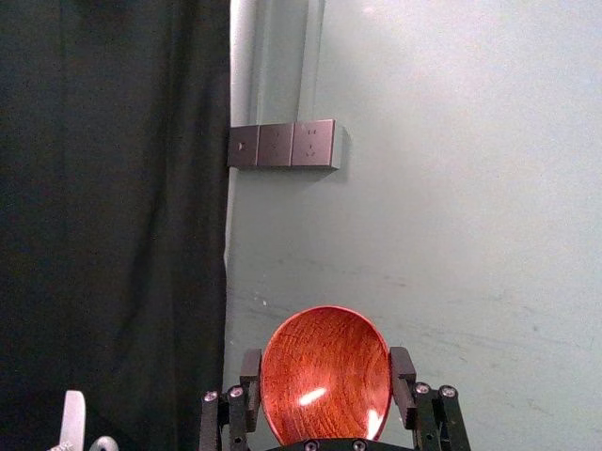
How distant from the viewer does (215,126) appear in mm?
816

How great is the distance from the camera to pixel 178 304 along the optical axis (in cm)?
82.7

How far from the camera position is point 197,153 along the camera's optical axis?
2.655ft

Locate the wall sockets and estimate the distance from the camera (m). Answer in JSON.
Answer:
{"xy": [283, 145], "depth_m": 0.743}

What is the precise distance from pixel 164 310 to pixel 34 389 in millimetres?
265

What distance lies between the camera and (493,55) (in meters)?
0.569

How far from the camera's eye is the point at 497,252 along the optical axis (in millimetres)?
569

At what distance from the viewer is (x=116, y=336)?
768 mm

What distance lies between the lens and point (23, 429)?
0.629 m

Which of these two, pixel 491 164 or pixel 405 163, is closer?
pixel 491 164

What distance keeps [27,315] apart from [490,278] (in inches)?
31.55

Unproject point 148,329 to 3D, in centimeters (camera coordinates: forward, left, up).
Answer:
(80.4, 33.1, -22.5)

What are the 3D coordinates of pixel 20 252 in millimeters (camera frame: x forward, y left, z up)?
(645, 493, -46)

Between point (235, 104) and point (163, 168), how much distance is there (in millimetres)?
212

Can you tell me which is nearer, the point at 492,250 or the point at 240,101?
the point at 492,250

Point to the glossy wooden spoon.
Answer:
(324, 361)

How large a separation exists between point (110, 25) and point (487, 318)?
83.8 centimetres

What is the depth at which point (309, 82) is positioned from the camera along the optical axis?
74.6cm

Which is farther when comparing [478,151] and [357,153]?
[357,153]
